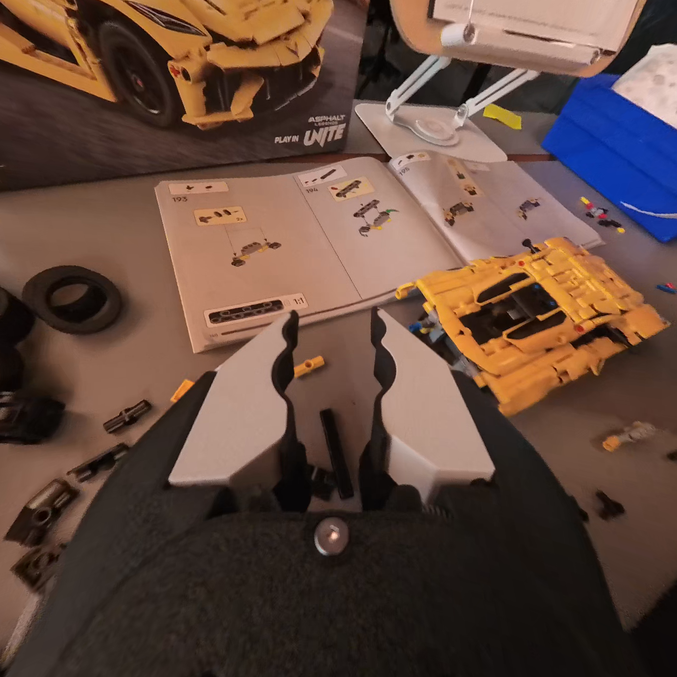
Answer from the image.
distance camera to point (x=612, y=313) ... 21.3 cm.
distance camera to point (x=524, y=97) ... 263.4 cm.
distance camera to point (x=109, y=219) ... 24.7 cm.
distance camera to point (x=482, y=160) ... 44.1 cm.
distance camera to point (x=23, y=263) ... 21.2 cm.
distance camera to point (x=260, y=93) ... 27.8 cm.
